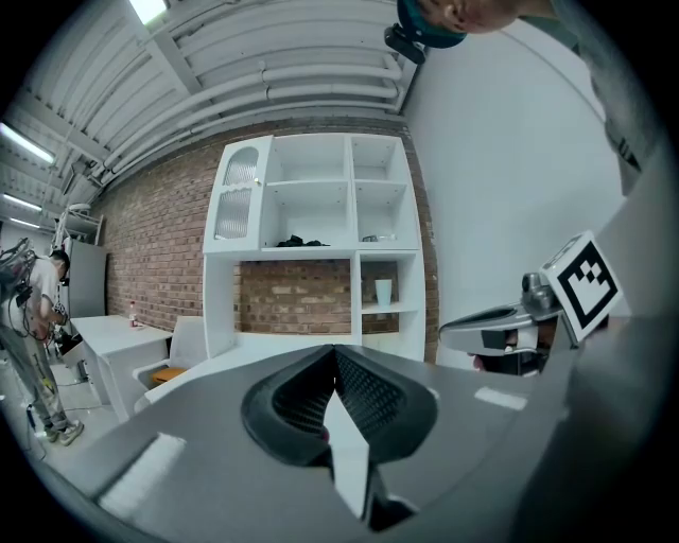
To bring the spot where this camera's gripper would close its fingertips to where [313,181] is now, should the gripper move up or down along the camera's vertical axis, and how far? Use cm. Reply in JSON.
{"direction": "up", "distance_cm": 45.6}

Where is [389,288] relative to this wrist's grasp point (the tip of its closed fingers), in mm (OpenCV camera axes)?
(244, 42, 618)

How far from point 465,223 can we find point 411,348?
28.31 inches

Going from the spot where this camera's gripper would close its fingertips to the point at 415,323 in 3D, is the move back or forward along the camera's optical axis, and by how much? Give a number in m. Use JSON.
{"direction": "forward", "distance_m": 0.554}

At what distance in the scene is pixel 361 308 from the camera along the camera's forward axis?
2.059 ft

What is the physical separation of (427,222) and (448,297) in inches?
20.94

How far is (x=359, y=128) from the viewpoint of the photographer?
3.579 feet

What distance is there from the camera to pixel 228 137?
1.064 meters

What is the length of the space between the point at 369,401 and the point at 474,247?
0.924 m

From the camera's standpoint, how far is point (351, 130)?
3.561ft

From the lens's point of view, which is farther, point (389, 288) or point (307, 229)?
point (307, 229)

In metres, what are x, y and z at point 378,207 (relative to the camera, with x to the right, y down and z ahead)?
(0.253, -0.371, 0.914)

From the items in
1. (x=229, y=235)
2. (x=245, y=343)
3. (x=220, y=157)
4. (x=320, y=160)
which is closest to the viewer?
(x=229, y=235)

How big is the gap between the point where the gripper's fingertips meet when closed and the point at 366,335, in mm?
809

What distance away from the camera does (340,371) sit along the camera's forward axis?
9.6 centimetres

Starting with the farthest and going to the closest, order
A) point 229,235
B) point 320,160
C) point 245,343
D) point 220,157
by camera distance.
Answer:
point 220,157, point 320,160, point 245,343, point 229,235

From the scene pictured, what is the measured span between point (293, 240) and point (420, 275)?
62.0 cm

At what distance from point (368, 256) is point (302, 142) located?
0.733 m

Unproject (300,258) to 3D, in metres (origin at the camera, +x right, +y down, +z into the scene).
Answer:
(-0.191, -0.057, 0.849)

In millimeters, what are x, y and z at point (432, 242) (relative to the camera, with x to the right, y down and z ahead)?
(664, -183, 1004)

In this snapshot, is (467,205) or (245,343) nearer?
(467,205)

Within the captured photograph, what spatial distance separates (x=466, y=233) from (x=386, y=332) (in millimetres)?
734

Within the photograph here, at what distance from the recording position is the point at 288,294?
0.940 meters

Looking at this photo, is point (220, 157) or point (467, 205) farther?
point (220, 157)

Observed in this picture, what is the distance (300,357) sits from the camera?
0.288 ft

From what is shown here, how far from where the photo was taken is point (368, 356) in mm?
86

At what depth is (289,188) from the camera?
0.718 meters
